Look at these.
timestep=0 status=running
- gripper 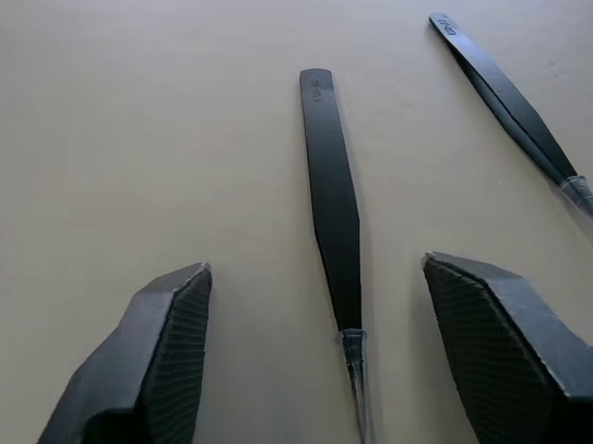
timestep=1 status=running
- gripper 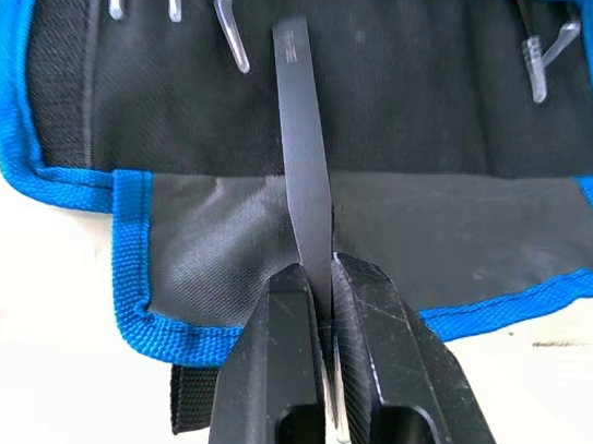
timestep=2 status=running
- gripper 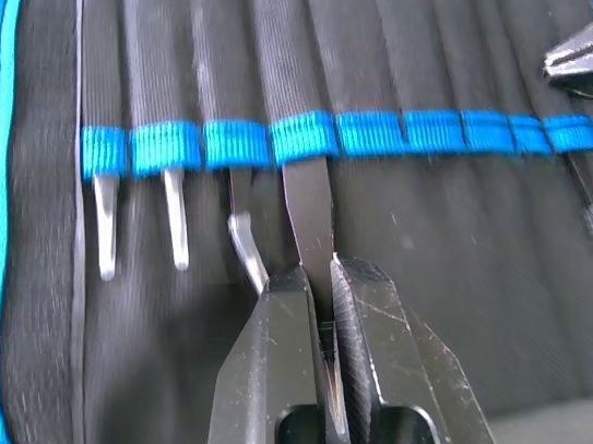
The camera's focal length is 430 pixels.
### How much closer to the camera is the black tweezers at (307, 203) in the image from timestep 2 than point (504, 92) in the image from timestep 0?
0.042 metres

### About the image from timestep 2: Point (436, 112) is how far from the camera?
0.128 metres

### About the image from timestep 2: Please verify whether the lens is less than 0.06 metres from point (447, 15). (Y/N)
N

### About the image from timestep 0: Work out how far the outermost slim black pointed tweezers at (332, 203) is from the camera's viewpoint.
0.117 metres

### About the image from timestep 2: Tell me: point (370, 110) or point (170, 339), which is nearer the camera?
point (170, 339)

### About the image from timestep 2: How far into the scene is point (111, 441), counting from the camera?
0.089 metres

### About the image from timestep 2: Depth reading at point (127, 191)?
0.103 metres

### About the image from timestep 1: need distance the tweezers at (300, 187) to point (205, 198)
0.030 metres

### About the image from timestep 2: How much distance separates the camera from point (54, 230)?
0.098 metres

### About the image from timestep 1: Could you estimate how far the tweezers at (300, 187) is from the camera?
0.105 metres

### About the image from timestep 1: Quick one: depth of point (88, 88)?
0.118 metres

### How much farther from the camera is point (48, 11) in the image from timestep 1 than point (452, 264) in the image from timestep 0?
0.037 metres

